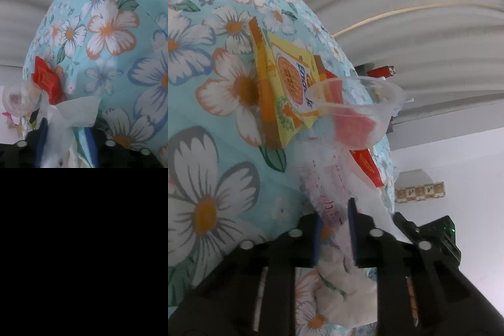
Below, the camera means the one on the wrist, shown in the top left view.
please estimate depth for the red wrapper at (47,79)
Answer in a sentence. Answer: The depth is 8 inches.
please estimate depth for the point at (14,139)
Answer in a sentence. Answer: The depth is 52 inches.
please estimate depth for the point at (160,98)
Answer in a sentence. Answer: The depth is 3 inches.
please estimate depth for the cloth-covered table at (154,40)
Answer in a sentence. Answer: The depth is 3 inches.
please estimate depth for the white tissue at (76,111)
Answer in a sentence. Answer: The depth is 5 inches.
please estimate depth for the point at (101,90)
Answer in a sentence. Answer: The depth is 5 inches.
